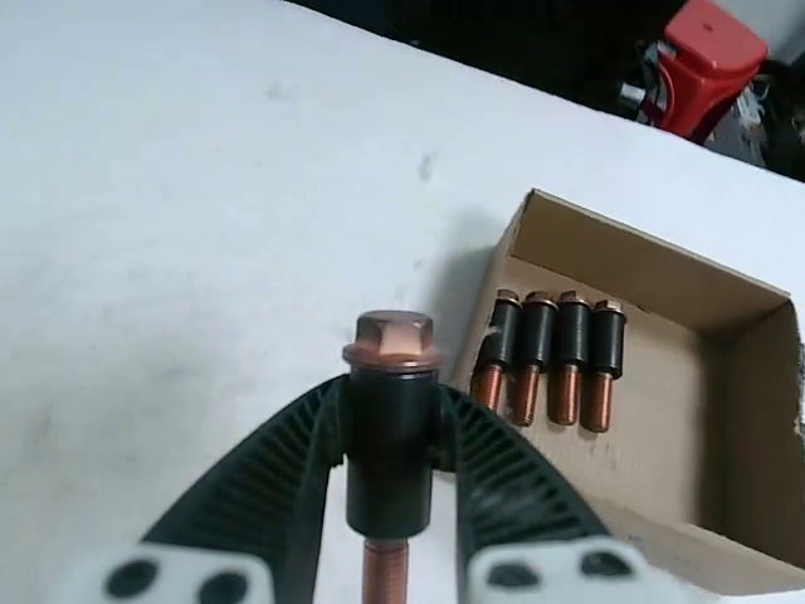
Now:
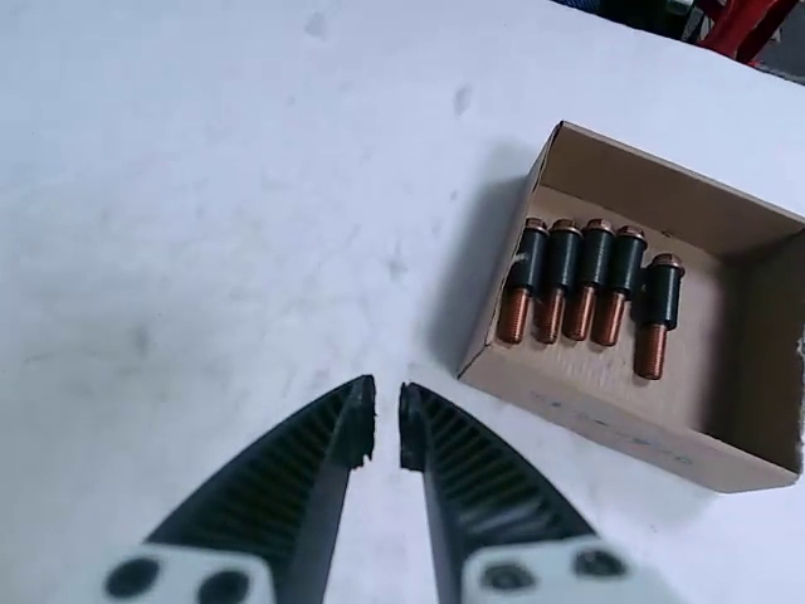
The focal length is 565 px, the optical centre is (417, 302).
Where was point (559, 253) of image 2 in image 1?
[533, 327]
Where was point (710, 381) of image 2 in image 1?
[700, 467]
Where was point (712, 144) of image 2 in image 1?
[678, 218]
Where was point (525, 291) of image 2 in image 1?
[497, 367]
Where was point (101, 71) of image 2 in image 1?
[36, 126]
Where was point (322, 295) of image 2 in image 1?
[271, 371]
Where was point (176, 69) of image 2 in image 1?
[121, 128]
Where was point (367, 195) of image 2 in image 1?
[325, 262]
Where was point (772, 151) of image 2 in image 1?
[737, 227]
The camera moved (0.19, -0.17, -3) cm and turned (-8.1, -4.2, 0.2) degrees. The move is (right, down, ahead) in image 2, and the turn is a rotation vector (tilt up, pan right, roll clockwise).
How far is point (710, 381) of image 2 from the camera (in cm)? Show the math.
In image 1: (700, 467)
Lens distortion: small
Without the rotation = (700, 467) rotated by (8.1, 4.2, -0.2) degrees = (744, 387)
Disparity in x = 744 - 710 = 34 px
Pixels from centre = 744 - 417 = 327 px
Depth = (focal length × move right - pixels from centre × move ahead) / disparity = (565 × 0.19 - 327 × (-3)) / 34 = (107.35 - (-981)) / 34 = 1088.35 / 34 = 32.0 cm
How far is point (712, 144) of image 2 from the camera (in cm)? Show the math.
In image 1: (678, 218)
Lens distortion: small
Without the rotation = (678, 218) rotated by (8.1, 4.2, -0.2) degrees = (739, 128)
Disparity in x = 739 - 712 = 27 px
Pixels from centre = 739 - 417 = 322 px
Depth = (focal length × move right - pixels from centre × move ahead) / disparity = (565 × 0.19 - 322 × (-3)) / 27 = (107.35 - (-966)) / 27 = 1073.35 / 27 = 39.8 cm
